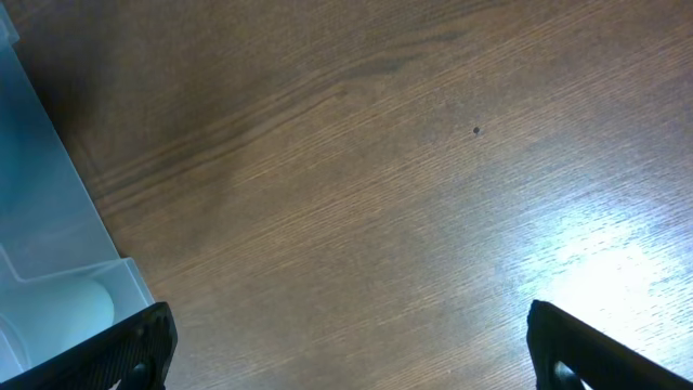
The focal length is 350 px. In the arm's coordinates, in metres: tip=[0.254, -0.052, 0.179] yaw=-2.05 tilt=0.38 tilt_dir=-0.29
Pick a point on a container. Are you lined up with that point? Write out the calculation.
Container: pixel (73, 288)
Where the gripper would land: (361, 225)
Offset right in the image ≈ -0.215 m
Offset up in the image ≈ -0.046 m
Image right, in the arm's axes = (cos(yaw), sin(yaw)) = (cos(-2.05), sin(-2.05)) = (-0.461, -0.887)
Image up, in the arm's axes = (-sin(yaw), cos(yaw)) = (0.887, -0.461)
Move = offset right × image right + offset up × image up = -0.215 × (-0.461, -0.887) + (-0.046) × (0.887, -0.461) = (0.058, 0.212) m
New position = tip + move = (0.254, -0.052) + (0.058, 0.212) = (0.312, 0.160) m
Distance to move = √(0.058² + 0.212²) = 0.220 m
Lined up (within 0.02 m)? 0.220 ≥ 0.02, so no
